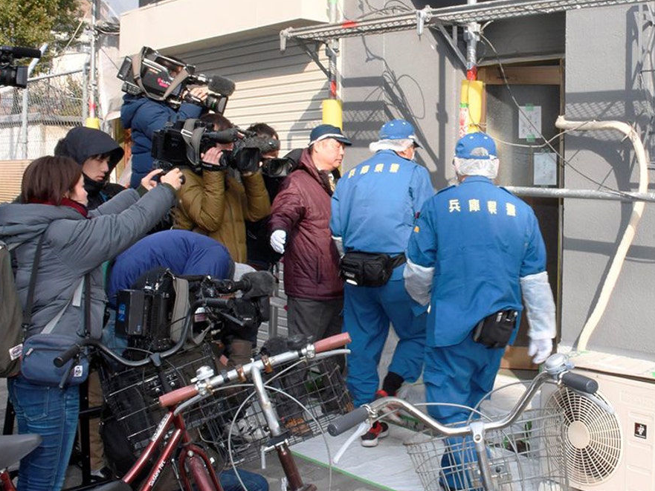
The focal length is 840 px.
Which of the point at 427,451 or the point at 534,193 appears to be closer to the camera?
the point at 427,451

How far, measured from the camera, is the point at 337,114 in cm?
713

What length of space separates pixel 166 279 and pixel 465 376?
5.50 feet

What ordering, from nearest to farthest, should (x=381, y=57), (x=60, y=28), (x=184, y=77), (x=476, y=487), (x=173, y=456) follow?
1. (x=476, y=487)
2. (x=173, y=456)
3. (x=184, y=77)
4. (x=381, y=57)
5. (x=60, y=28)

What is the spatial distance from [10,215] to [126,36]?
7.60 metres

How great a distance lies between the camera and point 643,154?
5.40 meters

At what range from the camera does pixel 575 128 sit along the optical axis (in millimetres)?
5787

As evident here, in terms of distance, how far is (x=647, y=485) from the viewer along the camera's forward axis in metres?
3.81

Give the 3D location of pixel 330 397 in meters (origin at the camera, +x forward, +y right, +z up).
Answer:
(3.25, 0.01, -0.59)

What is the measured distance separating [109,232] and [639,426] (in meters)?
2.51

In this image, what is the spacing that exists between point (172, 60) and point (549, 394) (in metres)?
3.22

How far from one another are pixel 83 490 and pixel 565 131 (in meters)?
4.03

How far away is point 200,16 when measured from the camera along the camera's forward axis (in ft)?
29.7

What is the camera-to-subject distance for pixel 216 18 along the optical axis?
28.9 feet

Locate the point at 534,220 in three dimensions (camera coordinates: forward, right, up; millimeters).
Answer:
(4286, 1047, 128)

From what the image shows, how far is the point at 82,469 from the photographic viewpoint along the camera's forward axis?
4261 mm

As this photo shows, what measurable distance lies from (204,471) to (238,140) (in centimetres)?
234

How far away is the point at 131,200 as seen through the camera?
4.33 meters

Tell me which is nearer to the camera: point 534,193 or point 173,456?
point 173,456

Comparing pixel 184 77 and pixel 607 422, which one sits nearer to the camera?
pixel 607 422

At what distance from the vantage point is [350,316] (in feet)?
18.5

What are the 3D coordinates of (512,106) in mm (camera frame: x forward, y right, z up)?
(7094, 1552, 1166)

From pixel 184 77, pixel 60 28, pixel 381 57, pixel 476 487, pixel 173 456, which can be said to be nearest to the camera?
pixel 476 487
